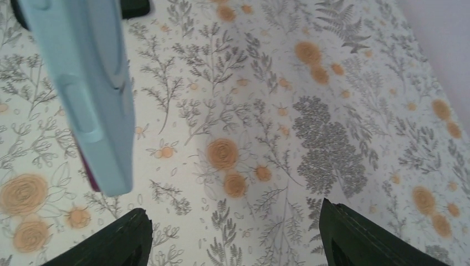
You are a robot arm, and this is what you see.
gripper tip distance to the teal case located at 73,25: 8.7 centimetres.
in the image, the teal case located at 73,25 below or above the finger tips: Above.
